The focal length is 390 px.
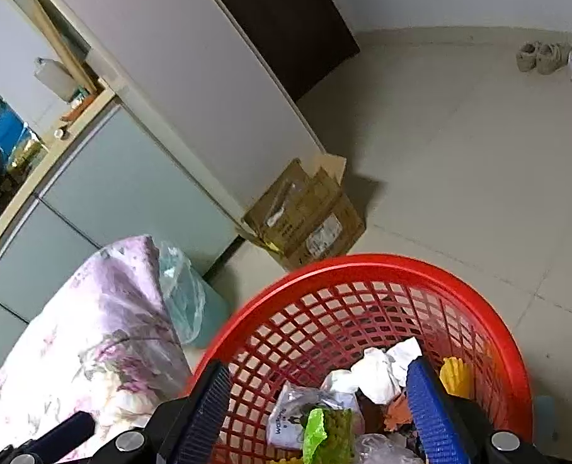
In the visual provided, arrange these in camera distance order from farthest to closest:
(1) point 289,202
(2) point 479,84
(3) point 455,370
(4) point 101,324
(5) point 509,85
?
(2) point 479,84 → (5) point 509,85 → (1) point 289,202 → (4) point 101,324 → (3) point 455,370

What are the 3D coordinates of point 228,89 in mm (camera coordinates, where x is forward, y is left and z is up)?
(991, 157, 386)

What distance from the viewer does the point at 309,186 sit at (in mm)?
1061

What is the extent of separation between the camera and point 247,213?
1.138m

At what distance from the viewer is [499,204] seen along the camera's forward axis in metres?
0.977

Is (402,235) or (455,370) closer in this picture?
(455,370)

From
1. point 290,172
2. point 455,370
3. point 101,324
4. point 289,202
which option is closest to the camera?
point 455,370

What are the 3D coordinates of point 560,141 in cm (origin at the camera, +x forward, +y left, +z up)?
(97.5, -84.8, 31.2)

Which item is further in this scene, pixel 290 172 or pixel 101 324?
pixel 290 172

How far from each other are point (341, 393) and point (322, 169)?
847 millimetres

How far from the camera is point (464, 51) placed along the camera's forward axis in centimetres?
158.6

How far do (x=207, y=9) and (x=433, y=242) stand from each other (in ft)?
2.886

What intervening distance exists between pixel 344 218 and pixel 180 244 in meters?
0.590

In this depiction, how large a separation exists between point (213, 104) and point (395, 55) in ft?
4.469

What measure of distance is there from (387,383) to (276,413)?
0.085 m

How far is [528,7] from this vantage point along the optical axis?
4.035 feet

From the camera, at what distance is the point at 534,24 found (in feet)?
4.205

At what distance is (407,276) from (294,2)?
84.45 inches

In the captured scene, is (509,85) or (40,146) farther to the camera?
(40,146)

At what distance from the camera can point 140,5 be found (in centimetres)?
78.5

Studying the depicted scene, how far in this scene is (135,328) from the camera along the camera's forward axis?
0.343m

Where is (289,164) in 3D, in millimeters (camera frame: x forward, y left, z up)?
(1171, -9, 205)

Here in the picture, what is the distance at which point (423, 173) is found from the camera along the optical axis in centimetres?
121.9
